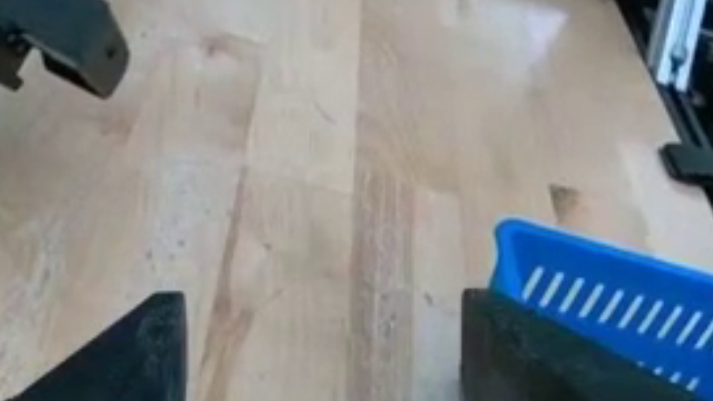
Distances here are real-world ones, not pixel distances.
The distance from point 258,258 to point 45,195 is 8 centimetres.
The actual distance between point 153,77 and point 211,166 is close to 6 centimetres.
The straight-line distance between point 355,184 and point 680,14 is 29 centimetres.
